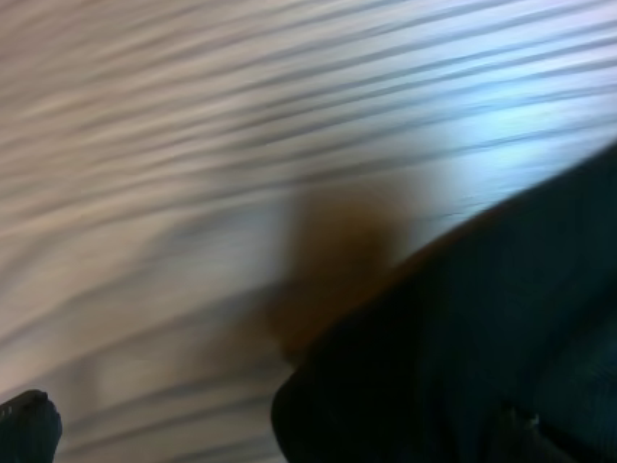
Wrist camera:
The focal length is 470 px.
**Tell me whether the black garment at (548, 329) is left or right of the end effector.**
The black garment at (548, 329)? right.

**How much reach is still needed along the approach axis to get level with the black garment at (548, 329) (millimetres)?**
It's 7 mm.

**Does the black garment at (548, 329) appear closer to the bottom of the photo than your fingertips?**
No.

